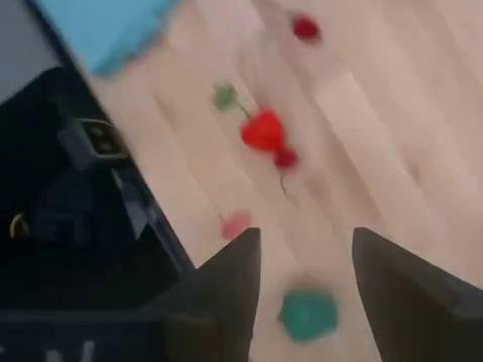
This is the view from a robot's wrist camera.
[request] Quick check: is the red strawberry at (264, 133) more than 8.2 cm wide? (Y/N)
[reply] N.
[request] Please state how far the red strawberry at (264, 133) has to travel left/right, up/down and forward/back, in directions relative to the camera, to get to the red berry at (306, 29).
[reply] Right: 4.0 cm, up: 10.3 cm, forward: 1.3 cm.
